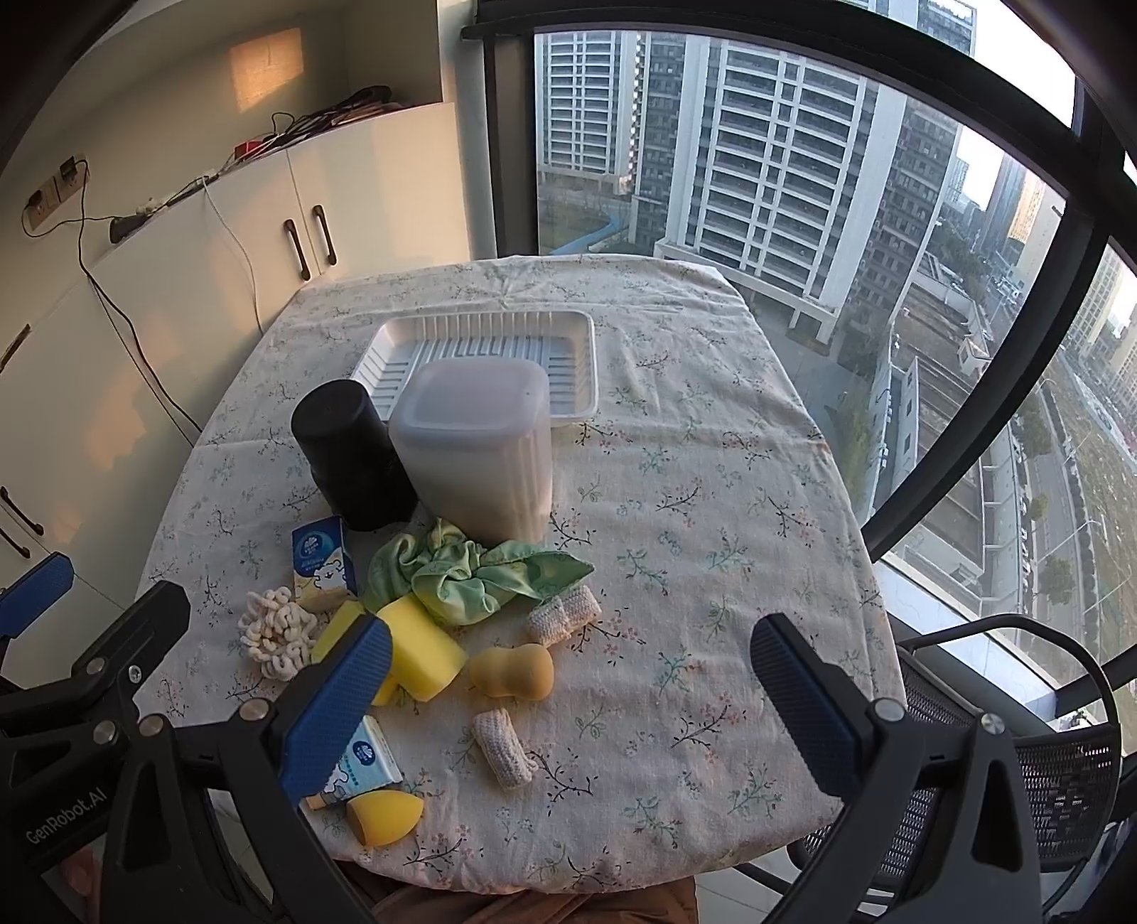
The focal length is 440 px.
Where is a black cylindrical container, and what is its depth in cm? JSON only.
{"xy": [337, 428], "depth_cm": 28.3}
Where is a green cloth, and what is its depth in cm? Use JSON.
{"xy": [463, 582], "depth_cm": 30.1}
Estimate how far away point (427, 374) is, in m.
0.301
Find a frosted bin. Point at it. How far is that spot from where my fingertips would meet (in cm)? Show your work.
Where the fingertips would meet: at (573, 613), depth ≈ 12.9 cm
Frosted bin: at (467, 425), depth ≈ 26.9 cm
Forward = object depth − fingertip depth = 26.9 − 12.9 = 14.0 cm
Right of the fingertips ≈ -6.6 cm
Down from the fingertips ≈ -7.9 cm
Total distance = √(forward² + right² + down²) = √(14.0² + (-6.6)² + (-7.9)²) = 17.4 cm
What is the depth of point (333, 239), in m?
0.629
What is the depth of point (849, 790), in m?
0.055
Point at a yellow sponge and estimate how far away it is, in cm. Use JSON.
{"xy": [381, 816], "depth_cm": 20.2}
